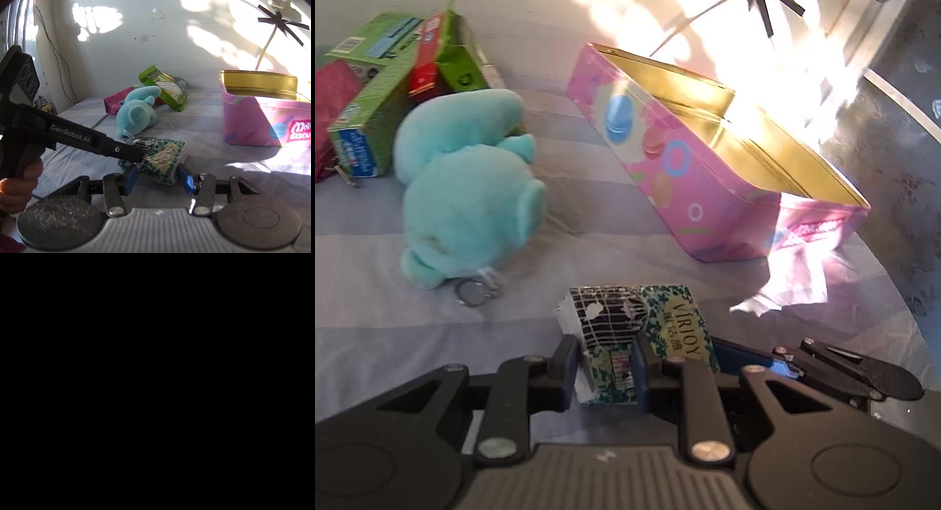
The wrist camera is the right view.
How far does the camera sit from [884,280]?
1.436ft

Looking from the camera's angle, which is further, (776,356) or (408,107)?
(408,107)

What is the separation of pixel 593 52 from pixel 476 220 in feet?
0.98

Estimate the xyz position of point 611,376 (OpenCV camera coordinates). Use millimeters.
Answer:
(-7, 51, 146)

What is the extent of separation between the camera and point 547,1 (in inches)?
14.04

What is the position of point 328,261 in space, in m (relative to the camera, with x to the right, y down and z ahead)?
(-0.154, 0.003, 0.139)

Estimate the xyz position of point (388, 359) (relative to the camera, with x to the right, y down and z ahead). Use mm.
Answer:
(-103, 45, 127)

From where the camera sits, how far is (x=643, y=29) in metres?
0.44

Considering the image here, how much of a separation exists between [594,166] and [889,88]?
2.098ft

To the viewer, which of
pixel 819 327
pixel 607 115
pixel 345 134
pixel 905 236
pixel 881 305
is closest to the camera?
pixel 345 134

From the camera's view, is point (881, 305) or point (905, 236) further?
point (905, 236)

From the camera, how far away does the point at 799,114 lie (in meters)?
0.66

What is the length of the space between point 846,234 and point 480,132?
0.42 m

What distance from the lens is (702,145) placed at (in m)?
0.24

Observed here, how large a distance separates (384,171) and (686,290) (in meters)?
0.20

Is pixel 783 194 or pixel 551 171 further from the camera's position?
pixel 551 171

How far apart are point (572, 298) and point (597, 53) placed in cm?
30.0

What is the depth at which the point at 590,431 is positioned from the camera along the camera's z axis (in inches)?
5.80

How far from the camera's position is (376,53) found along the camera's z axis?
22.6cm

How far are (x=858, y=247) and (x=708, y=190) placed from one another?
37.4 cm

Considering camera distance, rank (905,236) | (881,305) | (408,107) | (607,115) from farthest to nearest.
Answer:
(905,236) > (881,305) > (607,115) > (408,107)

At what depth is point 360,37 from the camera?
0.23m

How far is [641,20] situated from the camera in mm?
427
